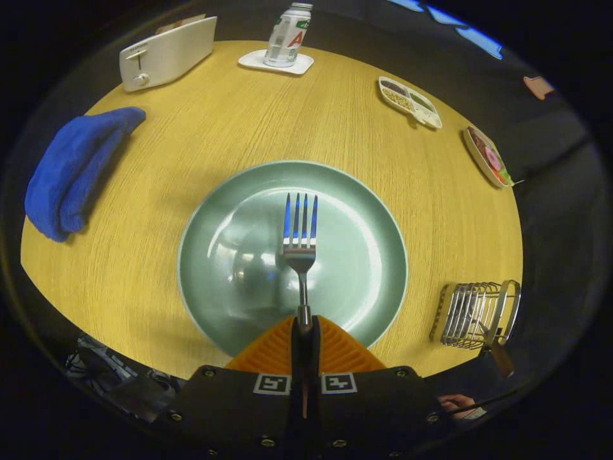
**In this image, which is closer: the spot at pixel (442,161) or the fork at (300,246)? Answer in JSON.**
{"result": "fork at (300,246)"}

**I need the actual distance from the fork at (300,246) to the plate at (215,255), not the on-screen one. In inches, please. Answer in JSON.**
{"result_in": 2.8}

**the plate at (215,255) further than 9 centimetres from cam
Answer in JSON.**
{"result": true}

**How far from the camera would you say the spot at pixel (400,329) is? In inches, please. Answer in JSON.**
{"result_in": 7.7}

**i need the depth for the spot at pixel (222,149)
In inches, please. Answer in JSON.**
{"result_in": 7.5}

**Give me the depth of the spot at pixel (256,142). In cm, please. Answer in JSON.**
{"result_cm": 20.6}

